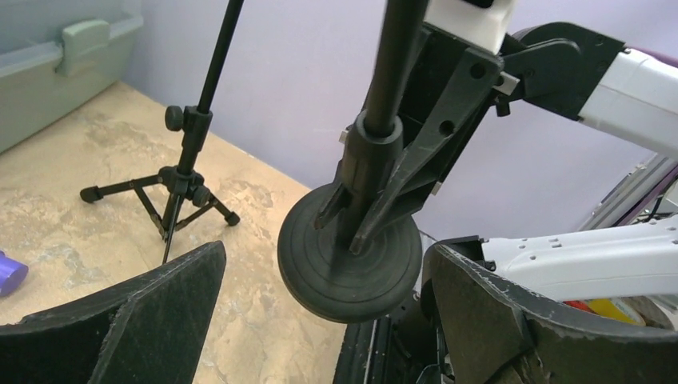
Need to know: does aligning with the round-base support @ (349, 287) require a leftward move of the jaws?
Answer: no
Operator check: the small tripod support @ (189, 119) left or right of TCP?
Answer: left
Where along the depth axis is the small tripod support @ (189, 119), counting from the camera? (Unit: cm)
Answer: approximately 29.8cm
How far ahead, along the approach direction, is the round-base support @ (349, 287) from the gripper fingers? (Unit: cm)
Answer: approximately 2.7cm
